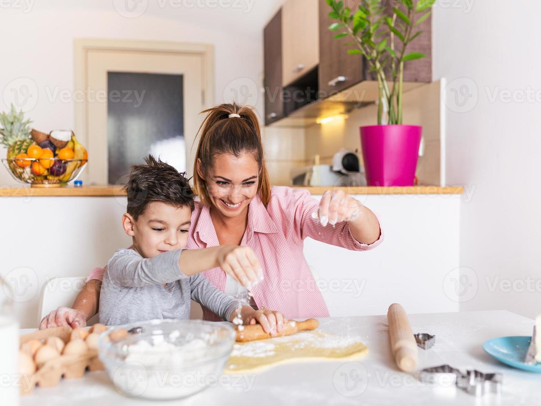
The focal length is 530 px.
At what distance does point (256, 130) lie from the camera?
1.45 m

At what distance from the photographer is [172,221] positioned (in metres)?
1.22

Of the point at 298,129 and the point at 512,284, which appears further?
the point at 298,129

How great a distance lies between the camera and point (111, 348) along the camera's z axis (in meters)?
0.73

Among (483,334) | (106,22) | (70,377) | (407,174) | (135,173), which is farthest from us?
(106,22)

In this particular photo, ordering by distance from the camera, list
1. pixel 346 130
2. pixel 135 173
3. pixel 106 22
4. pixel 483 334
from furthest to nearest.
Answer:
pixel 106 22 > pixel 346 130 > pixel 135 173 > pixel 483 334

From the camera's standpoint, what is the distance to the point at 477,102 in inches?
76.3

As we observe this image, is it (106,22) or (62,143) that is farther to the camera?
(106,22)

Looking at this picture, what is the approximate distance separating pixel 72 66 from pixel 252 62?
1.35 m

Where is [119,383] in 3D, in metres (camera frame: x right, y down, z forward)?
(-0.20, 0.24, 0.71)

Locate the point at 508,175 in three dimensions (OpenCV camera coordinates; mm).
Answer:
(793, -91, 1774)

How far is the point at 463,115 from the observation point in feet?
6.66

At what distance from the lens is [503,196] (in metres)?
1.80

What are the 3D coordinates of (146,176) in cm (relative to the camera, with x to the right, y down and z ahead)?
(-29, -6, 125)

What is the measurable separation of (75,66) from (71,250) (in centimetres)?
246

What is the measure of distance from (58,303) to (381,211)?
1.16 m

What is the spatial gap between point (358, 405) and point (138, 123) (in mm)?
3591

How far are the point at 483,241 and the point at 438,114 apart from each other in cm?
57

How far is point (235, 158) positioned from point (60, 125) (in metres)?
2.88

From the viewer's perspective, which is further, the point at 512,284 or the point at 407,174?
the point at 407,174

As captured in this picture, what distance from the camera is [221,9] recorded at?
3.76m

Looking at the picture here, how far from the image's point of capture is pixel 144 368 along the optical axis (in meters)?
0.67

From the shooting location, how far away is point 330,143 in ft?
11.8
